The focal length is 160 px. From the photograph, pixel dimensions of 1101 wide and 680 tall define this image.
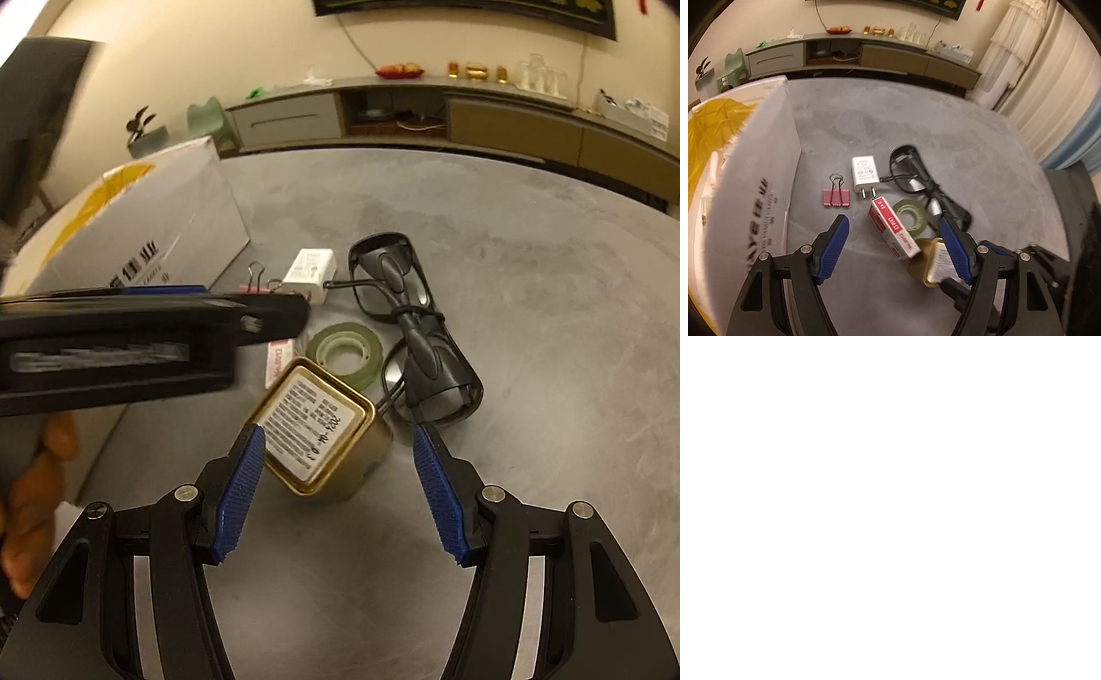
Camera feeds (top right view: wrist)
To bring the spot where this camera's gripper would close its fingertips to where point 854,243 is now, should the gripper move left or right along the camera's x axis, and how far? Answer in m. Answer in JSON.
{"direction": "left", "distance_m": 0.045}

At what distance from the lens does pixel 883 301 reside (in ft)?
0.444

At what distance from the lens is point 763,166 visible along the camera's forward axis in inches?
3.95

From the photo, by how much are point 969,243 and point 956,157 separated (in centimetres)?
23.1

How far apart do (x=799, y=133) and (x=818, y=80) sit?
0.704 feet

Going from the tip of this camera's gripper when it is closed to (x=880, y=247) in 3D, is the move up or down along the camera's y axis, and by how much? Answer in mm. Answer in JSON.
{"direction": "down", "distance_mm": 49}

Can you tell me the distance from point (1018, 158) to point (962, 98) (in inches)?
58.72

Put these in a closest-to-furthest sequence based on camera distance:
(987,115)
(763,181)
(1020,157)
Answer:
(763,181)
(1020,157)
(987,115)

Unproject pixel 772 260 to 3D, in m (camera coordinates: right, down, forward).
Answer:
(-0.070, 0.049, 0.061)

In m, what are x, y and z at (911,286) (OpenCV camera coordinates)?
(0.019, 0.130, 0.150)

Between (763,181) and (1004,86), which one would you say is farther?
(1004,86)

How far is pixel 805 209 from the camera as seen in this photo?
0.564ft

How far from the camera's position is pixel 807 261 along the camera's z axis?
0.064 metres

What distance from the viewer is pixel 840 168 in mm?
215

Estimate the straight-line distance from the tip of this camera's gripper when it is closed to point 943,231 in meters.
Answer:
0.044

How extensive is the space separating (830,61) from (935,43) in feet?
3.518

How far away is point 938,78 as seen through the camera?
125.8 cm

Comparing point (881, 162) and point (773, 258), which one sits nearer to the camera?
point (773, 258)

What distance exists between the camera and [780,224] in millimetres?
133

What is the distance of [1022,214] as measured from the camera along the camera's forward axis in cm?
25.0

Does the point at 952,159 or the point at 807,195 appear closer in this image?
the point at 807,195

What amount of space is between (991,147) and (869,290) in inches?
15.65

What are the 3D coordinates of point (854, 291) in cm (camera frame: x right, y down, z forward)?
(-4.3, 12.7, 13.5)

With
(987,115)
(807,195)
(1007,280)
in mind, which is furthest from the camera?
(987,115)

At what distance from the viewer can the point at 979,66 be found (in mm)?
1248

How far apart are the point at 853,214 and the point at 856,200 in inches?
0.73

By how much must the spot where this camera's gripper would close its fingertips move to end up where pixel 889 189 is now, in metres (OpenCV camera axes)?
(-0.007, -0.015, 0.084)
